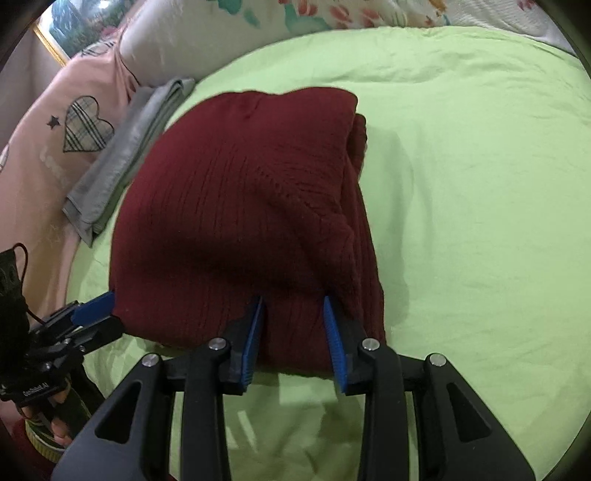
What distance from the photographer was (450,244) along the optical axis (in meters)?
0.113

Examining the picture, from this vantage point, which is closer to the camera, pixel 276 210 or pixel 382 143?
pixel 276 210

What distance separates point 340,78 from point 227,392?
330 millimetres

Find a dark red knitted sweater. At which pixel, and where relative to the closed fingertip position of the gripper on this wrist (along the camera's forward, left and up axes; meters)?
[228, 207], offset (-0.012, 0.036, 0.057)

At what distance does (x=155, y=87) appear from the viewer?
482 millimetres

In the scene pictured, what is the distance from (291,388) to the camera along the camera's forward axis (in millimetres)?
114

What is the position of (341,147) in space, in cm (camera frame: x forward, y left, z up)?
(14.4, -3.2, 6.7)

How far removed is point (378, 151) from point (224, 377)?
7.07 inches

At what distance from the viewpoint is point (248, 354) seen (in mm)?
78

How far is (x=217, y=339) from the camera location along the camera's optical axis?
8.1cm

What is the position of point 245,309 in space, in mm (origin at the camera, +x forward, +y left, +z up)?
(106, 24, -31)

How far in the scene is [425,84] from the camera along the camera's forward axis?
18.2 cm

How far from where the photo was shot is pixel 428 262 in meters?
0.115

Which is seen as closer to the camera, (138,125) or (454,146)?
(454,146)

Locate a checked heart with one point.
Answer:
[73,125]

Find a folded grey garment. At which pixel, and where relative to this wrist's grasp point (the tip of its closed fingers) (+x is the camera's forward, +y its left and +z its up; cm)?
(122, 162), offset (26.6, 40.8, 23.1)

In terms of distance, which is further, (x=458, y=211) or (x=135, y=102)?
(x=135, y=102)

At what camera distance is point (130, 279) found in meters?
0.134

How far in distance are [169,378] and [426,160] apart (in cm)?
20.1

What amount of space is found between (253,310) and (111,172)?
0.545 meters
